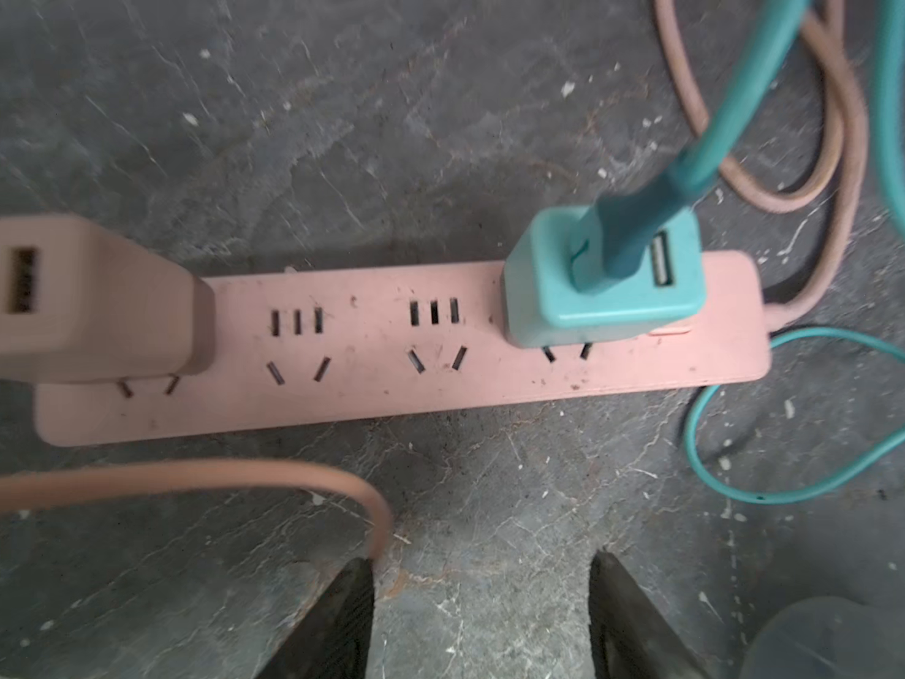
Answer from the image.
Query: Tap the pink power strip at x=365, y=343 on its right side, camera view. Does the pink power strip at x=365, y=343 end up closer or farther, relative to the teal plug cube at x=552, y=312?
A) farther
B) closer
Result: A
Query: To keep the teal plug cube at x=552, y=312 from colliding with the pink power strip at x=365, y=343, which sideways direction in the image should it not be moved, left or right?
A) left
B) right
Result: A
